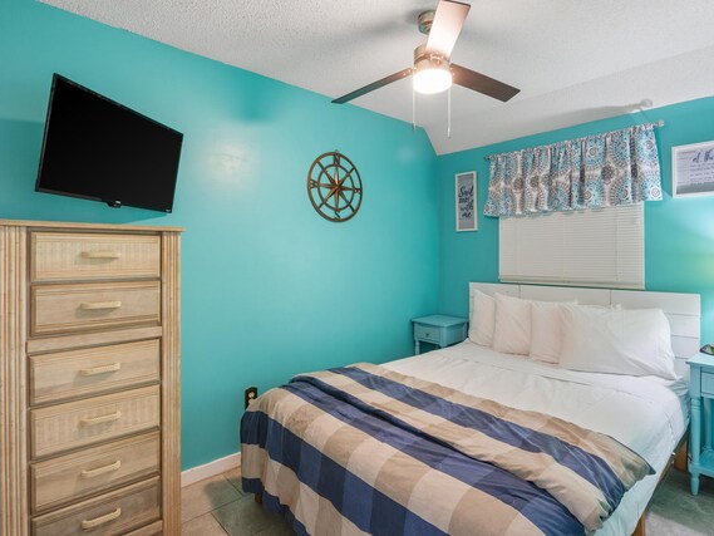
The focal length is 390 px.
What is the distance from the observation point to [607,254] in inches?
117

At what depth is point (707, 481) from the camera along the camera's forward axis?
7.77 feet

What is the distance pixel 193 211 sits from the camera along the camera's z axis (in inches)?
98.5

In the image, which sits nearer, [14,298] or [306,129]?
[14,298]

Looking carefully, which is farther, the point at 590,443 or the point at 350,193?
the point at 350,193

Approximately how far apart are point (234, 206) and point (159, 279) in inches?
36.8

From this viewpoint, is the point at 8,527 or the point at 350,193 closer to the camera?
the point at 8,527

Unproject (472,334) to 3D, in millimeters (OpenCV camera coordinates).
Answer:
(1006, 577, 3362)

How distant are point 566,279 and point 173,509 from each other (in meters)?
3.12

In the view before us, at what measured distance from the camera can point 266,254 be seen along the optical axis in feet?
9.36

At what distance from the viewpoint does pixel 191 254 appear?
2.50m

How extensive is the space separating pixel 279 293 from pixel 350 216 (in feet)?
3.04

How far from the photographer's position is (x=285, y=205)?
295 centimetres

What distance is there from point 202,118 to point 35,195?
995mm

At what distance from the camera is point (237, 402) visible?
8.94 ft

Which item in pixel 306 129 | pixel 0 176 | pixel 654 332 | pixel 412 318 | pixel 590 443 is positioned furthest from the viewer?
pixel 412 318

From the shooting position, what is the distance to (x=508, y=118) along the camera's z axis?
3320 millimetres

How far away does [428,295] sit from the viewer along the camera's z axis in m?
4.10

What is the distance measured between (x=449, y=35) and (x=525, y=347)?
2222 millimetres

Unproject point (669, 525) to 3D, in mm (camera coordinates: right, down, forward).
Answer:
(1631, 1342, 1977)

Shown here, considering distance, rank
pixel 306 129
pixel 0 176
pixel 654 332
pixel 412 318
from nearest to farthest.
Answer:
1. pixel 0 176
2. pixel 654 332
3. pixel 306 129
4. pixel 412 318

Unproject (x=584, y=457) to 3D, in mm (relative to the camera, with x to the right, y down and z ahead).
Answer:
(836, 696, 1406)

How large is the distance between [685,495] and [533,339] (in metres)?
1.20
